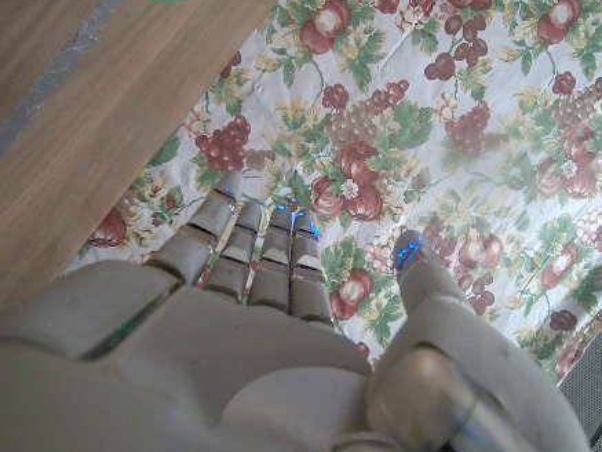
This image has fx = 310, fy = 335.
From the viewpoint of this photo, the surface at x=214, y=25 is 37.7 centimetres away.
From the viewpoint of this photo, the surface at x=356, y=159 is 52.4 centimetres away.
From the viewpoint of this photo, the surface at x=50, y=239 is 38.0 centimetres away.
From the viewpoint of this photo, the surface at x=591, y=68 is 54.3 centimetres away.
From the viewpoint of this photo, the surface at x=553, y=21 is 53.2 centimetres away.
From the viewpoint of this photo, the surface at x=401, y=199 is 53.7 centimetres away.
